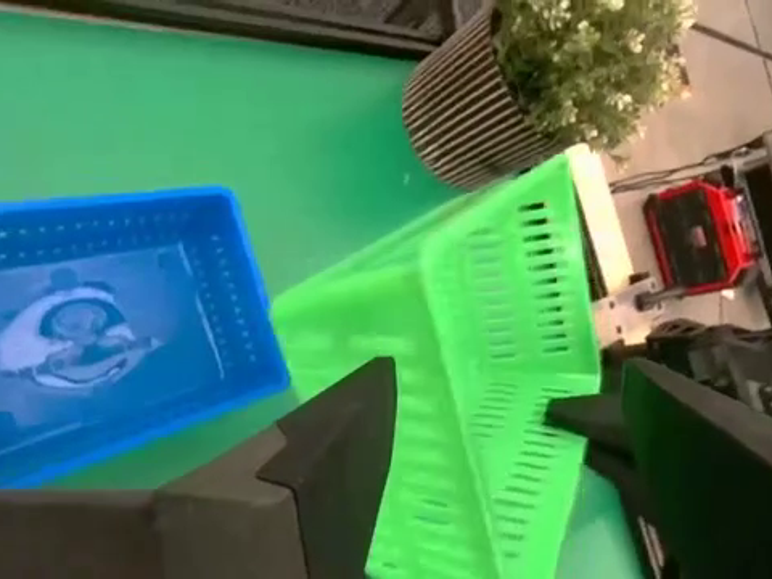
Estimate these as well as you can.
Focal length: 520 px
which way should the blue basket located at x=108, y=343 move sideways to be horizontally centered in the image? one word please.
right
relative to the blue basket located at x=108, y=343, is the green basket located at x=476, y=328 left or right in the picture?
right
